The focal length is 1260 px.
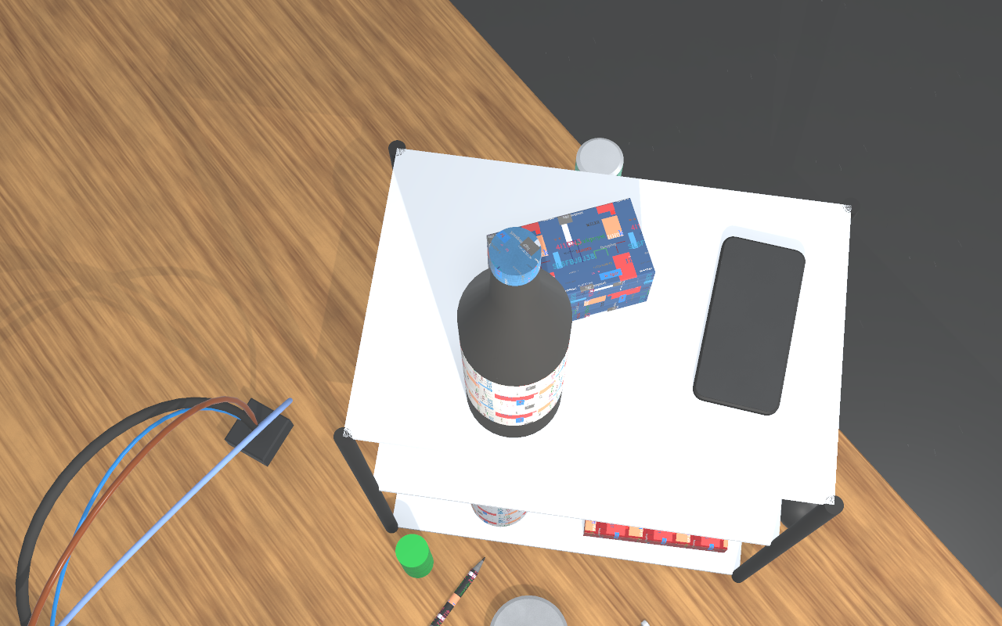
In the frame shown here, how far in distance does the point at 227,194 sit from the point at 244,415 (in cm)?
31.6

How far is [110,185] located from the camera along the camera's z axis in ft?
5.054

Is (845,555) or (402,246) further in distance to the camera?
(845,555)

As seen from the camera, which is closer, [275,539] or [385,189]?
[275,539]

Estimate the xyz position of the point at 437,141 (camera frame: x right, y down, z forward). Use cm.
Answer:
(-7.9, -21.3, 155.7)

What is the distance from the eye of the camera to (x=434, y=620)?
1.362m

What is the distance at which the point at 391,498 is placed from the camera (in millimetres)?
1413

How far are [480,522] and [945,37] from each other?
1.718 meters

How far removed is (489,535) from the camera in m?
1.393

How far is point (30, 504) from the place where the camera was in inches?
55.65

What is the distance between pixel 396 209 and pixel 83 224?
628 millimetres

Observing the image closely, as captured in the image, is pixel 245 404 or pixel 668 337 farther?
pixel 245 404

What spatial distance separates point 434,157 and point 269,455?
49.0 cm

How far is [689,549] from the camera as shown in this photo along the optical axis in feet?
4.549

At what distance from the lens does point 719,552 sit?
138.5 centimetres

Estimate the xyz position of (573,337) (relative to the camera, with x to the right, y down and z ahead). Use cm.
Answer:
(5.9, 2.0, 101.8)

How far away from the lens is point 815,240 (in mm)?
1044
